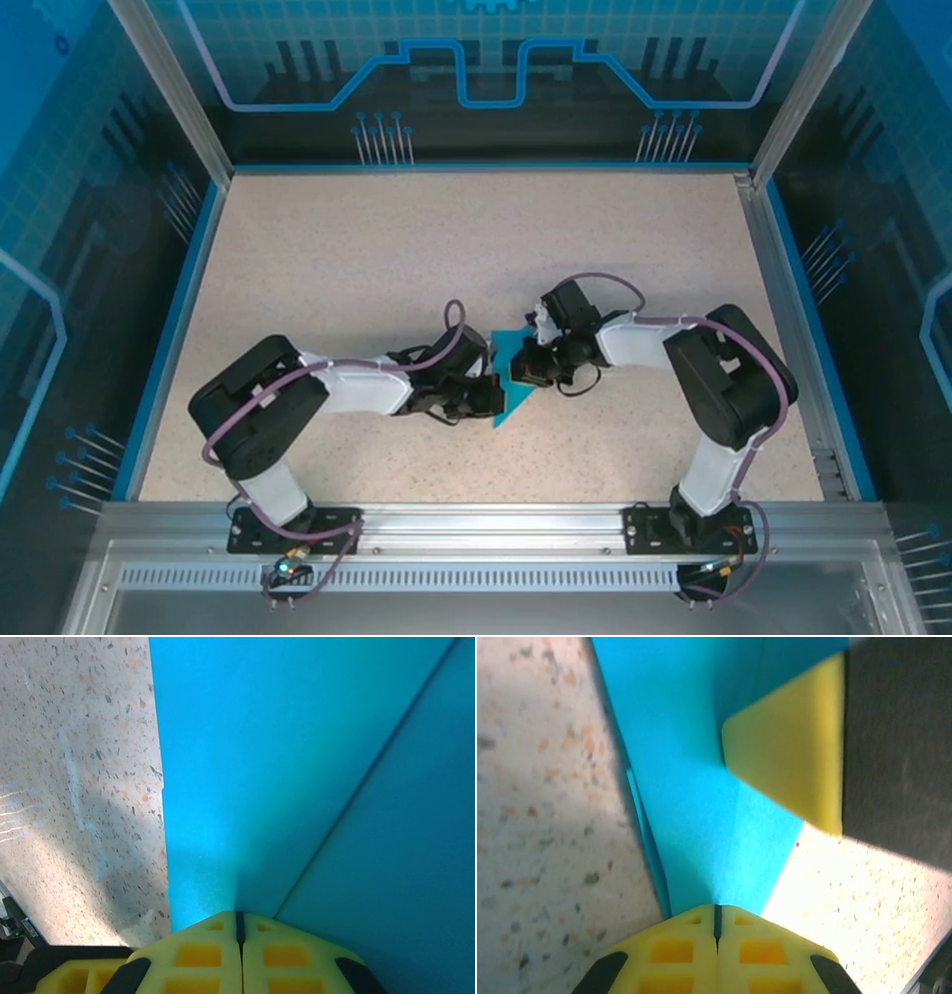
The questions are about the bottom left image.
pixel x=195, y=676 z distance from camera = 7 centimetres
camera proximity the paper at x=245, y=771 vs pixel x=32, y=835 = the paper at x=245, y=771
sensor-to-pixel x=222, y=680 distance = 7 centimetres
depth to pixel x=306, y=894 = 7 centimetres
front-most of pixel x=79, y=861, pixel x=268, y=877 = pixel x=268, y=877
the paper at x=245, y=771 distance from pixel x=195, y=676 = 3 centimetres
